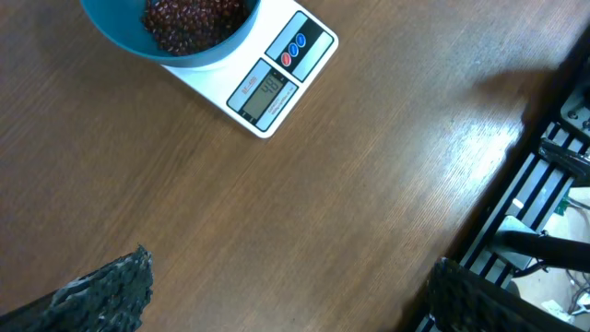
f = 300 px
From the camera, how far is the display near x=269, y=88?
34.4 cm or so.
State the lateral offset of the display near x=269, y=88 with respect to the gripper tips.
From here, 3.0 cm to the left.
